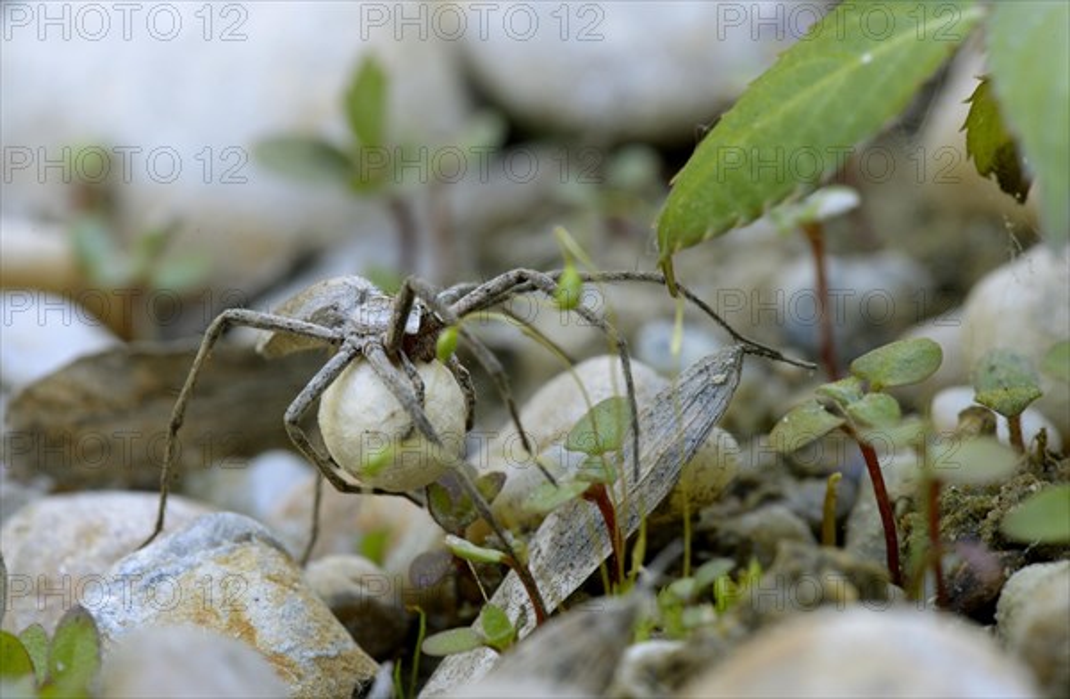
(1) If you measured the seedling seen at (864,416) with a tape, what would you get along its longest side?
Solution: approx. 1.3 centimeters
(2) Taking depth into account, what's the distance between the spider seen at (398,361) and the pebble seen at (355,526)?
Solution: approx. 3.2 centimeters
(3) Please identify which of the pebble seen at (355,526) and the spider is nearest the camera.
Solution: the spider
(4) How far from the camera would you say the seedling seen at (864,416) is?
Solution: approx. 11.9 centimeters
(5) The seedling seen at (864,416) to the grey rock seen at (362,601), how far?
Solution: approx. 4.0 centimeters
